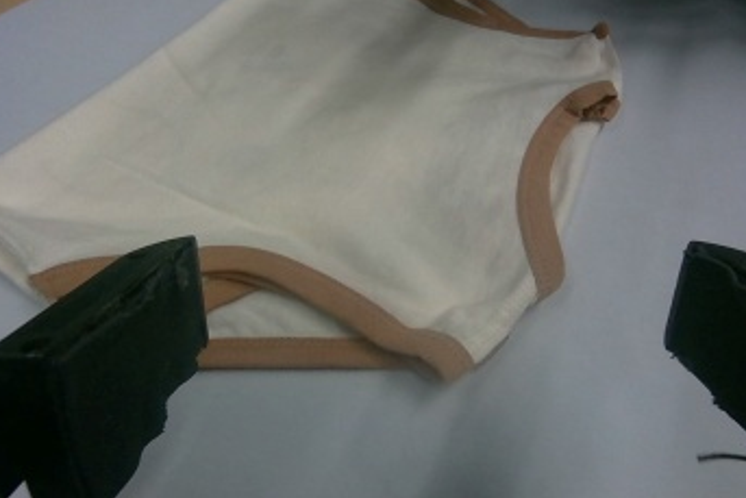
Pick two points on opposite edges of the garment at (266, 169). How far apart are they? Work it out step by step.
Actual span ≈ 25.2 cm
Edge pixels: (0, 156), (574, 186)
Apparent span = √((574 - 0)² + (186 - 156)²) = 575 px
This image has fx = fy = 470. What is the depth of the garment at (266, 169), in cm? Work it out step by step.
Distance = focal length × actual span / apparent span = 470 × 25.2 / 575 = 20.6 cm
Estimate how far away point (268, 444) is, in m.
0.139
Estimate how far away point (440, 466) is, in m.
0.136
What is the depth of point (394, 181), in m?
0.201
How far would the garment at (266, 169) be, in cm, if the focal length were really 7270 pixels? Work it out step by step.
Distance = focal length × actual span / apparent span = 7270 × 25.2 / 575 = 318.6 cm
